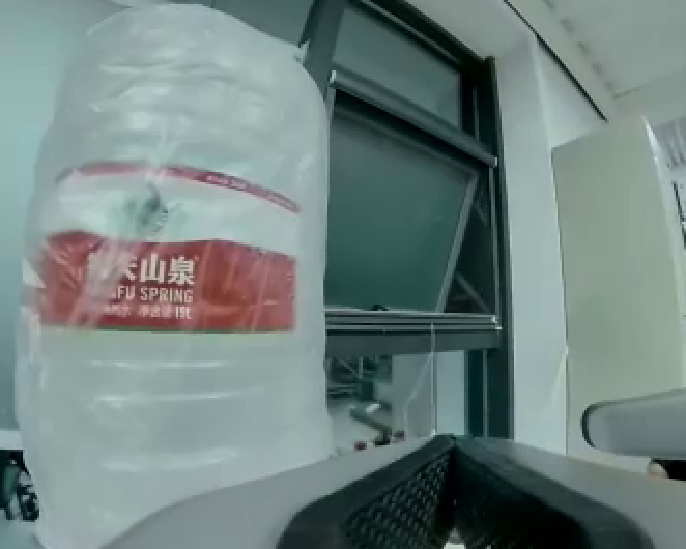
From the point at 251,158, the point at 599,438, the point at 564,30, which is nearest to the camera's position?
the point at 599,438

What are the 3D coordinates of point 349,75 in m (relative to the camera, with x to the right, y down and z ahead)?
(-0.012, -0.671, 0.992)

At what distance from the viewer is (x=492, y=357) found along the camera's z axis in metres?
1.216

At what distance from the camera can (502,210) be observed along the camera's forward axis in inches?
50.20

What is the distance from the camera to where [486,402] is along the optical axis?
121.8cm

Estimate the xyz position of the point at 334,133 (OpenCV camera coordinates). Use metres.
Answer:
(-0.047, -0.503, 1.108)

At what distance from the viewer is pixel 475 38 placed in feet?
4.422

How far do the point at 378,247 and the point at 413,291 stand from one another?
25.5cm

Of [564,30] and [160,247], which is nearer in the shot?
[160,247]

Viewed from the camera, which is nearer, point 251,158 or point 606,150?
point 251,158

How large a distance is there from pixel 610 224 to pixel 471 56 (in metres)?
1.266

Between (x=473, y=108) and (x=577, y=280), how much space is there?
1.120 metres

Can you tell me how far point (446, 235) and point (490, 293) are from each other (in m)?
0.334

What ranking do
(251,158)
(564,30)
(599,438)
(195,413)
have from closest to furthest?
(599,438)
(195,413)
(251,158)
(564,30)

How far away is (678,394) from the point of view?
0.074 m

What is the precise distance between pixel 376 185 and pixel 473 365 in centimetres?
90.3

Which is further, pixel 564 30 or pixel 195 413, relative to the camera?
pixel 564 30

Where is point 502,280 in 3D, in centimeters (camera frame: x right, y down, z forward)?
(67.4, 2.4, 121.7)

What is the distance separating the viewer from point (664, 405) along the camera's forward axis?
0.253 ft

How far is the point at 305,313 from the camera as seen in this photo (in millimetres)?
260

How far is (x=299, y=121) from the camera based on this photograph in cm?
25.7

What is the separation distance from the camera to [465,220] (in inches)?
54.76

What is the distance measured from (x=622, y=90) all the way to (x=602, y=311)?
2156 millimetres
